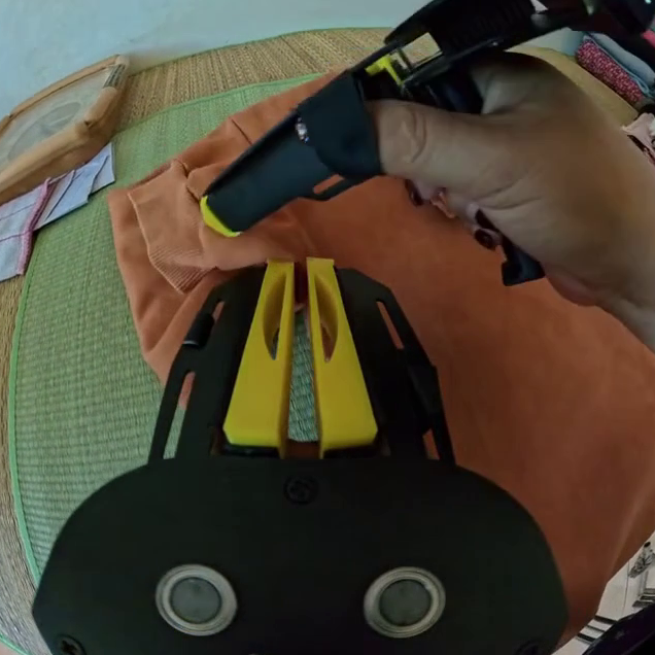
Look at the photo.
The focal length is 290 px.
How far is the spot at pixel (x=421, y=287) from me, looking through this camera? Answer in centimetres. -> Close to 25.6 centimetres.
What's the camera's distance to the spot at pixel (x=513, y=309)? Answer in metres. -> Its depth is about 0.251 metres.
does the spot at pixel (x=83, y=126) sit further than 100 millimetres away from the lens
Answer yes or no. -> yes
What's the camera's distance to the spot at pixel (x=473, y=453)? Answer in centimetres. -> Maybe 20.8 centimetres.
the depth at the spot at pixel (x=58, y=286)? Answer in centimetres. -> Estimated at 24.9 centimetres.
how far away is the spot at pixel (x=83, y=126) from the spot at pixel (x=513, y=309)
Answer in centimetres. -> Approximately 62.9 centimetres.
